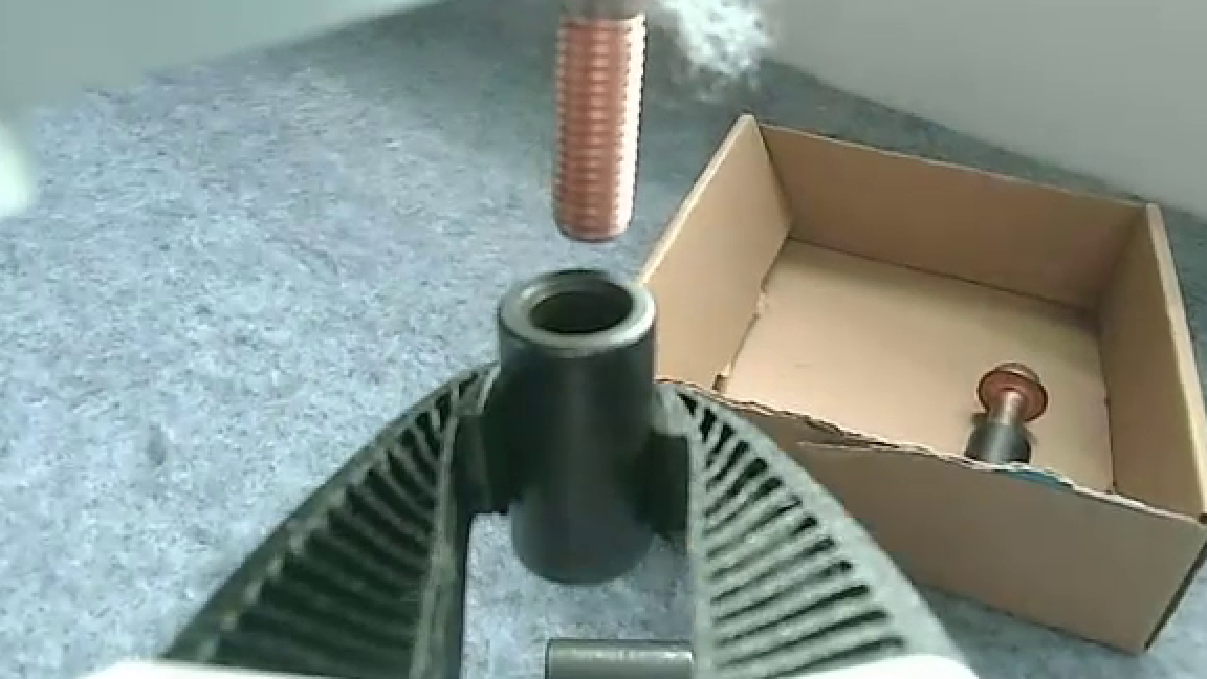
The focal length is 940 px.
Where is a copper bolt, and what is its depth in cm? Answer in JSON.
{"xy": [598, 78], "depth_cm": 10.6}
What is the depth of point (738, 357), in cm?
32.9
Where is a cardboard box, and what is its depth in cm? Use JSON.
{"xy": [841, 283], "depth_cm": 36.9}
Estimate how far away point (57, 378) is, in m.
0.309
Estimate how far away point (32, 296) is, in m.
0.344
